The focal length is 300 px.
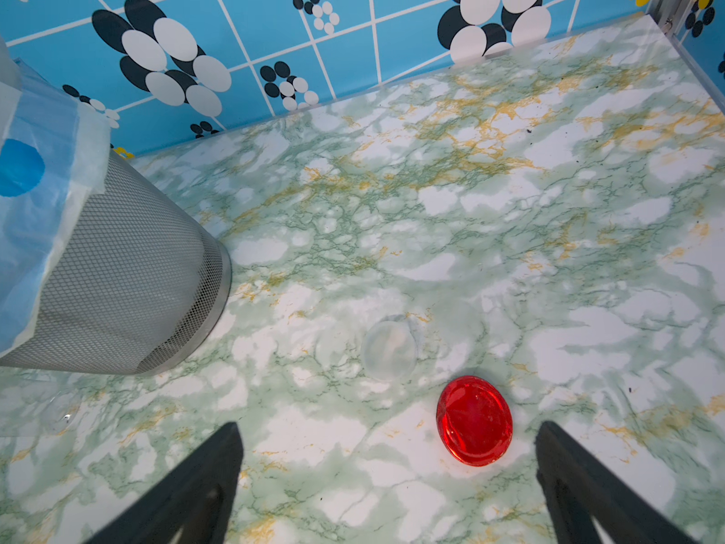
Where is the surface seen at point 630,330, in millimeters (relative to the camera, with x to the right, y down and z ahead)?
(236, 48, 254)

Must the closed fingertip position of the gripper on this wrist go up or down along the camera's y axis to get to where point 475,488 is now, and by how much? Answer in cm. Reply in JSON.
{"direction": "down", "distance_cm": 11.4}

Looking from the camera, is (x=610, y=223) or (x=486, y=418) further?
(x=610, y=223)

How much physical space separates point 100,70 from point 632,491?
28.72 inches

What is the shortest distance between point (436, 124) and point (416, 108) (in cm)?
4.9

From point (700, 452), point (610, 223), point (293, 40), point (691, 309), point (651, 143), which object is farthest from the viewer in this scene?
point (293, 40)

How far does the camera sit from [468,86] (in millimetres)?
433

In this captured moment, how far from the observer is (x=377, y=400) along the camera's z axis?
291 mm

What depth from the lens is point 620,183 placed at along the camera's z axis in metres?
0.309

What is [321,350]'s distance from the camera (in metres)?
0.328

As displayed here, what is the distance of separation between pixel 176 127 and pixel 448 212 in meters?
0.533

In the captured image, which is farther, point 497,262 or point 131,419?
point 131,419

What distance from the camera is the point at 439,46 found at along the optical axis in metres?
0.465

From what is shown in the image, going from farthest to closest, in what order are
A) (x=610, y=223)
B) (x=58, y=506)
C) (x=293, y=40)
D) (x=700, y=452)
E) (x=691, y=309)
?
(x=293, y=40) > (x=58, y=506) > (x=610, y=223) > (x=691, y=309) > (x=700, y=452)

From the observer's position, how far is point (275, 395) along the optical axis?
32.2 centimetres

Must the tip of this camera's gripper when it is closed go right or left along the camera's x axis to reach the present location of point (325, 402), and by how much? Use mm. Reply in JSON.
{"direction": "left", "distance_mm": 42}

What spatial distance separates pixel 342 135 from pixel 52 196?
13.86 inches

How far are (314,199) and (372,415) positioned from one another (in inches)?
10.58

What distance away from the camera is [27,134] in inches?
7.15

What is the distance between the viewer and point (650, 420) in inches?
8.88

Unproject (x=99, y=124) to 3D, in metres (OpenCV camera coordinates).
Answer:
(-0.180, -0.095, 0.219)

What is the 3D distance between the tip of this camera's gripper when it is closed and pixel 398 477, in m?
0.203

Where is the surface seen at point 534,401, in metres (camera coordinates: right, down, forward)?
(0.148, 0.103, 0.254)

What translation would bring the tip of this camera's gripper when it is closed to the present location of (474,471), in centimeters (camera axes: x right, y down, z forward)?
(8.6, 10.4, 15.1)

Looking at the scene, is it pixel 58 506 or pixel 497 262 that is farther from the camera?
pixel 58 506

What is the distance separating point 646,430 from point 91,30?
0.789 metres

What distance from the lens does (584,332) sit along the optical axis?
0.865 feet
